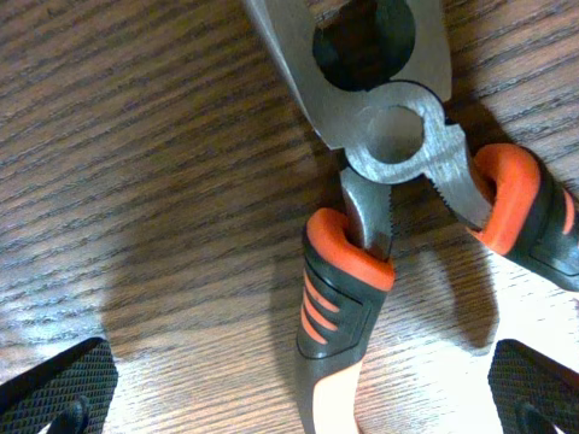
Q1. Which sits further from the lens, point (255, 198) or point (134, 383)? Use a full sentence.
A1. Between point (134, 383) and point (255, 198), the more distant from the lens is point (134, 383).

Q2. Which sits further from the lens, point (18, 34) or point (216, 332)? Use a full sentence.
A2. Between point (216, 332) and point (18, 34), the more distant from the lens is point (216, 332).

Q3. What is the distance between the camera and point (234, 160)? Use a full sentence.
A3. The estimated depth of point (234, 160) from the camera is 77 mm.

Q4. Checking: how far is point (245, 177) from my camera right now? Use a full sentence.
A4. The distance from the camera to point (245, 177) is 79 mm.

